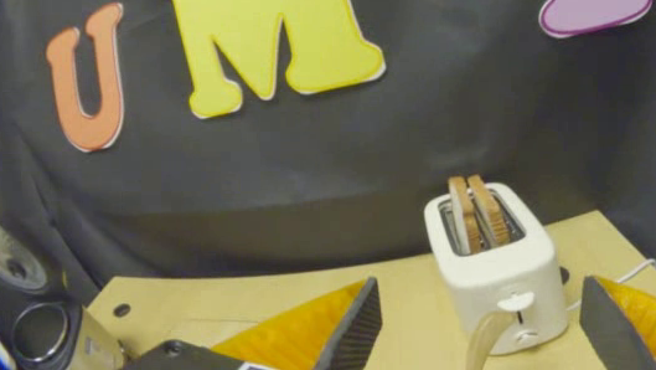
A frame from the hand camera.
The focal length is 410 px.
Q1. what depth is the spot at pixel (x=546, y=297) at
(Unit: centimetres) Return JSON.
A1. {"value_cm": 34.9}

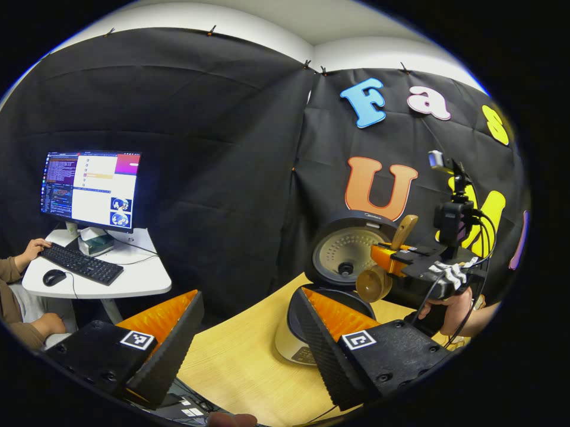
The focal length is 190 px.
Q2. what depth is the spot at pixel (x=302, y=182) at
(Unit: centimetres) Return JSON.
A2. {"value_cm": 93.0}

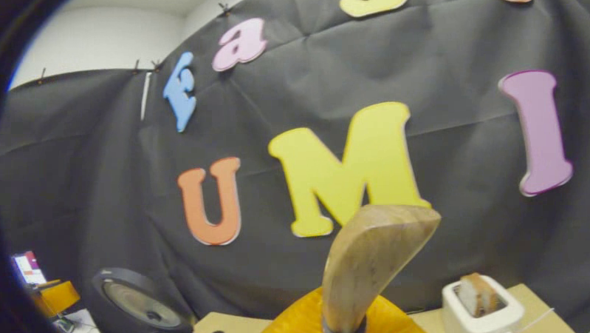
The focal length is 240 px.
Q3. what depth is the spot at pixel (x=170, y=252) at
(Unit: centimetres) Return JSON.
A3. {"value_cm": 92.9}

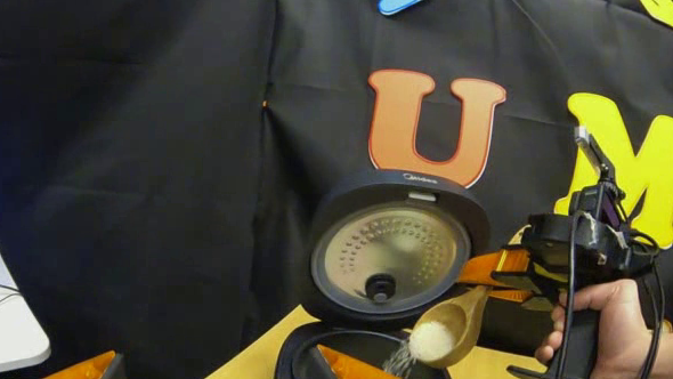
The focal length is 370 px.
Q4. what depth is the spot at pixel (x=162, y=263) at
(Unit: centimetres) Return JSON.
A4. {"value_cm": 81.1}

